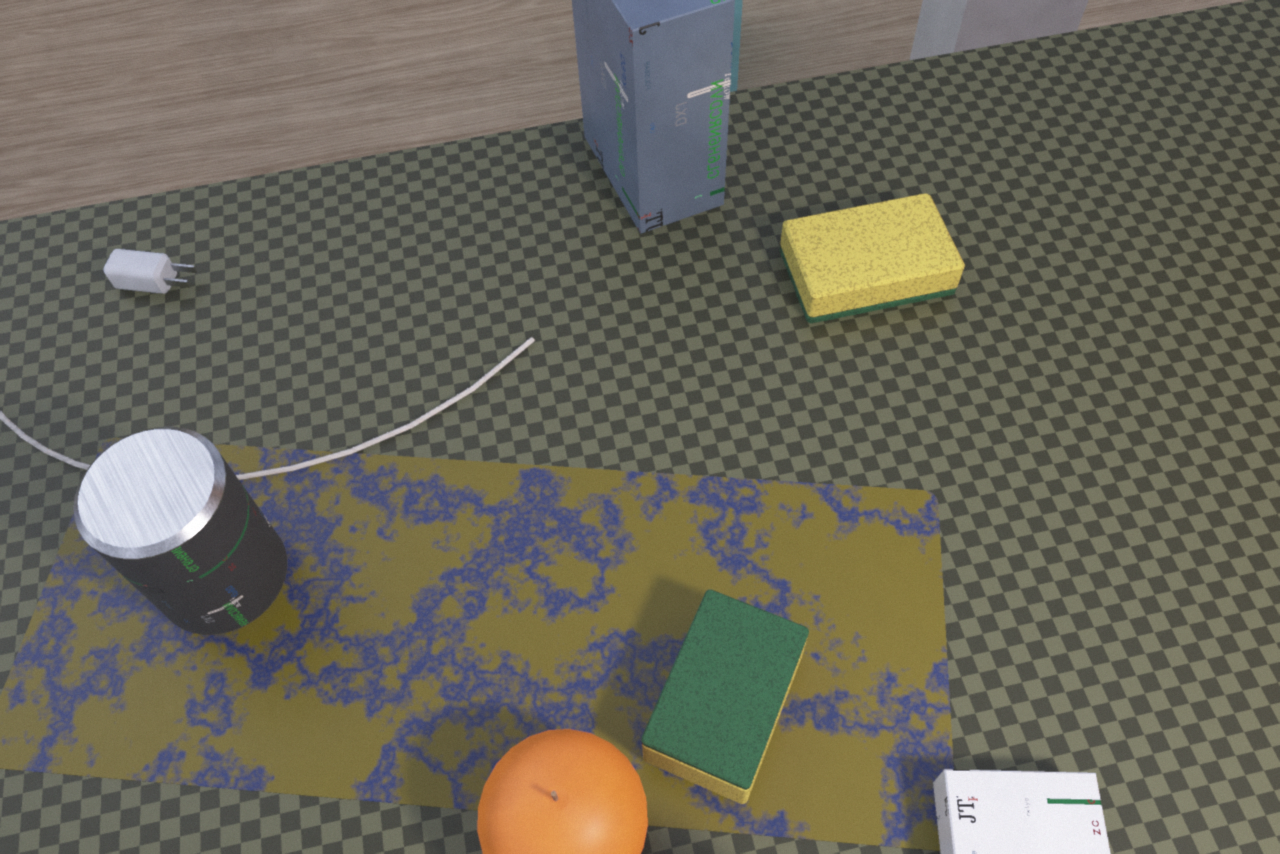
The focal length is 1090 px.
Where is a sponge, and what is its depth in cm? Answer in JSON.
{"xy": [724, 695], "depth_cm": 54.8}
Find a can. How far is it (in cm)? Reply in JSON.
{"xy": [181, 530], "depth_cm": 52.4}
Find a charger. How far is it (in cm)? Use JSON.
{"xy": [144, 271], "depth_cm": 72.5}
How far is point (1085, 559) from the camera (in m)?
0.623
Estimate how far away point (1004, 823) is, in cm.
52.1
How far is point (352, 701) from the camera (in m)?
0.590
